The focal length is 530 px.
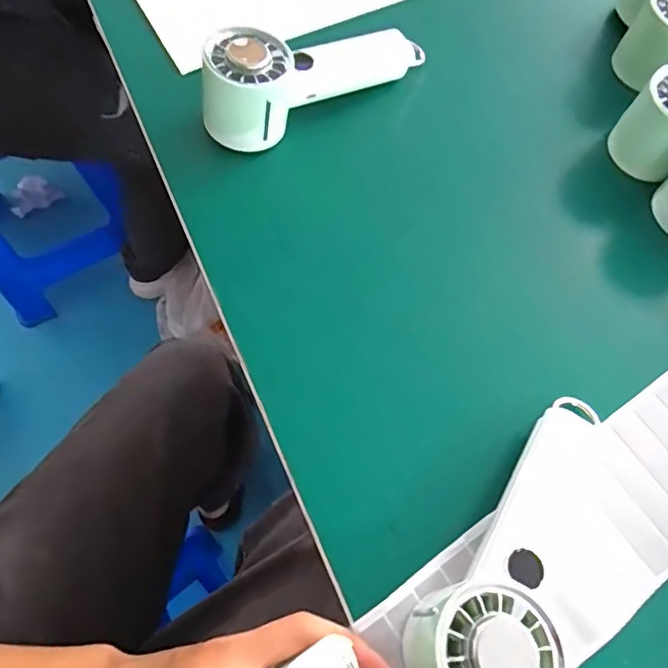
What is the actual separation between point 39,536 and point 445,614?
385 mm

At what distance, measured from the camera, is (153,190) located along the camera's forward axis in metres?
0.895

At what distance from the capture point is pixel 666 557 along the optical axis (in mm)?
320

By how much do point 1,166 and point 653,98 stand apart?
1273 millimetres

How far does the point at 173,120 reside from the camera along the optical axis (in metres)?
0.428

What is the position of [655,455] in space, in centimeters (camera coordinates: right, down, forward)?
(21.0, 7.9, 34.6)

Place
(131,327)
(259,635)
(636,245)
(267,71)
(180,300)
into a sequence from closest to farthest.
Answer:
1. (259,635)
2. (267,71)
3. (636,245)
4. (180,300)
5. (131,327)

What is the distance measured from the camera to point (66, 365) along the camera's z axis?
1258mm

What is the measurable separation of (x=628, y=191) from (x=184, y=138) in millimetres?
357

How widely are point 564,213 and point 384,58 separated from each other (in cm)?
19.0

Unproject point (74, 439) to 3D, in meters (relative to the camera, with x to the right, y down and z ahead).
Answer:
(-0.254, 0.103, 0.518)

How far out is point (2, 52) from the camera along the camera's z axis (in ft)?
2.345

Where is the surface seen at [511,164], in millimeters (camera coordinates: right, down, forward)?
(147, -140, 439)

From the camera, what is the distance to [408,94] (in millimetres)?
435

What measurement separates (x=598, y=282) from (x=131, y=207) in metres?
0.794

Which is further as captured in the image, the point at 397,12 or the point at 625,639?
the point at 397,12

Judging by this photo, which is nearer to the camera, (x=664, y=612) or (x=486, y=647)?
(x=486, y=647)

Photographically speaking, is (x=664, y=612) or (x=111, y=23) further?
(x=111, y=23)

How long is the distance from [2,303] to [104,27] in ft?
3.072

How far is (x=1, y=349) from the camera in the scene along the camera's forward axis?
129.3cm

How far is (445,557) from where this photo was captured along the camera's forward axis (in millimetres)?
314

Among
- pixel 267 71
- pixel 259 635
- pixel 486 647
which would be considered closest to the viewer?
pixel 486 647

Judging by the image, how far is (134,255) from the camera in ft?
3.479
